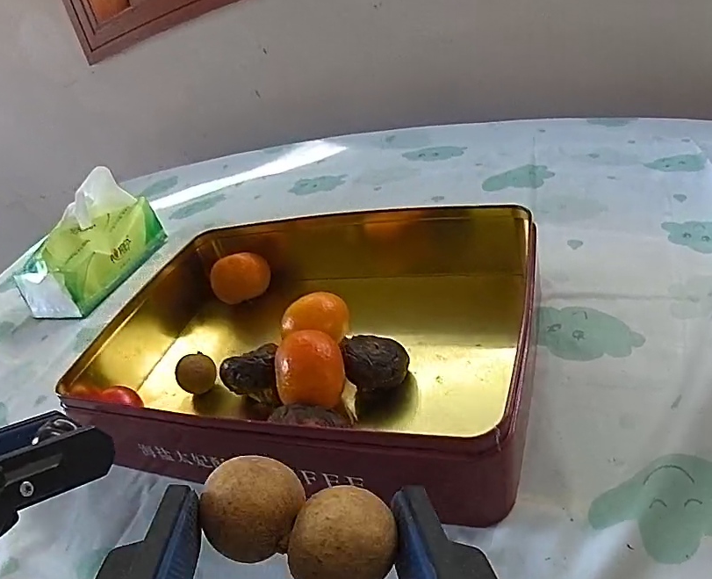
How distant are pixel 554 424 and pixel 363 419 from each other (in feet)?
0.302

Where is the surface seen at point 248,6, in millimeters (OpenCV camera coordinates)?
(-147, -432, 727)

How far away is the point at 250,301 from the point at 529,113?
48.9cm

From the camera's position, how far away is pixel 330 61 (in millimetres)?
738

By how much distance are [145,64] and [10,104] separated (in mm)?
460

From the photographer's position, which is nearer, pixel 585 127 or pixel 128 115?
pixel 585 127

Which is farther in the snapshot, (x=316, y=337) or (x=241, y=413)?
(x=241, y=413)

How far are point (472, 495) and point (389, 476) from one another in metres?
0.032

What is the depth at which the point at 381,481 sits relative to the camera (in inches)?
7.62

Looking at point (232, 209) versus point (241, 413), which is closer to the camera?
point (241, 413)

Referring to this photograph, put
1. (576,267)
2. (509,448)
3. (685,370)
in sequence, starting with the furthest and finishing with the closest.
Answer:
(576,267), (685,370), (509,448)

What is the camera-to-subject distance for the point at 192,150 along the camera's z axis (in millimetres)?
924

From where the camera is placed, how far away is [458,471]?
177 millimetres

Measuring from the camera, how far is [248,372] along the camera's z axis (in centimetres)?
27.2

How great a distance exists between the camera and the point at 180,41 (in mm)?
801

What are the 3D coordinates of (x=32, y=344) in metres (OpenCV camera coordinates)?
(-0.294, 0.043, 0.428)

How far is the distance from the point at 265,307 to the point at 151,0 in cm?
68.7

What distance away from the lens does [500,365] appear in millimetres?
267

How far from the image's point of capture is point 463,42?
0.652m

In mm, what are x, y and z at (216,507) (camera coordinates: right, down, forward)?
(-29, 46, 104)

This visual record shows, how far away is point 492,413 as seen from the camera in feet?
0.789

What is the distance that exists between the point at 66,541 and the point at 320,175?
441 mm

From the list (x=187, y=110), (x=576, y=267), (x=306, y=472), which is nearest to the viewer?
(x=306, y=472)
